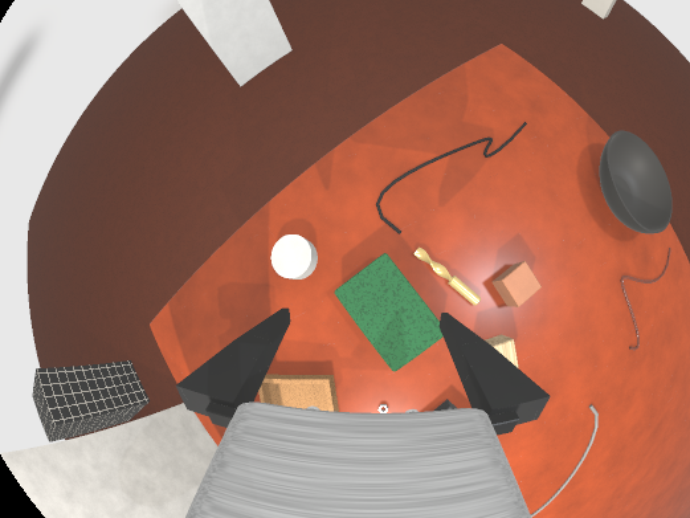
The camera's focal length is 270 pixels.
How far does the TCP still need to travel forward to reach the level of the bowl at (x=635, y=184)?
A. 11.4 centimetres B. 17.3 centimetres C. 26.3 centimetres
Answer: A. 11.4 centimetres
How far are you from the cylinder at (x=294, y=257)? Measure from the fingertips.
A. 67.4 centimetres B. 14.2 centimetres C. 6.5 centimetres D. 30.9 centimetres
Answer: B. 14.2 centimetres
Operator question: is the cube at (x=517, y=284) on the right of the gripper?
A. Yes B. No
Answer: A. Yes
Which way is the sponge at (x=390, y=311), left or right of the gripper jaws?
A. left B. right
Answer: B. right
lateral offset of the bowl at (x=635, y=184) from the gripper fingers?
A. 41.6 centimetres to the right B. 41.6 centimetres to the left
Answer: A. 41.6 centimetres to the right
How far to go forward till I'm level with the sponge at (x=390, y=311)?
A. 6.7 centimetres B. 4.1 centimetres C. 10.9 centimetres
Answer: A. 6.7 centimetres
